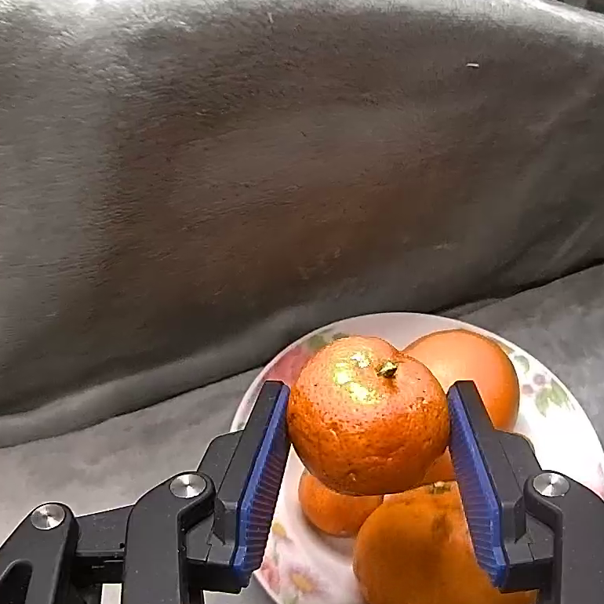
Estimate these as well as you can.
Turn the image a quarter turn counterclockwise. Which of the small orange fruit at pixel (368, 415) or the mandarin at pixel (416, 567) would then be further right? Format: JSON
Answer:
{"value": "the mandarin"}
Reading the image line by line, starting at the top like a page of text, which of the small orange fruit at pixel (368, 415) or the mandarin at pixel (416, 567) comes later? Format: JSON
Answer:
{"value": "the mandarin"}
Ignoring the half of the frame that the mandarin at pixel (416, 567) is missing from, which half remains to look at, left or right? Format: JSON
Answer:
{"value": "right"}
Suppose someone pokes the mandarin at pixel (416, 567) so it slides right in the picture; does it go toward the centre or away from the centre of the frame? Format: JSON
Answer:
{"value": "away from the centre"}
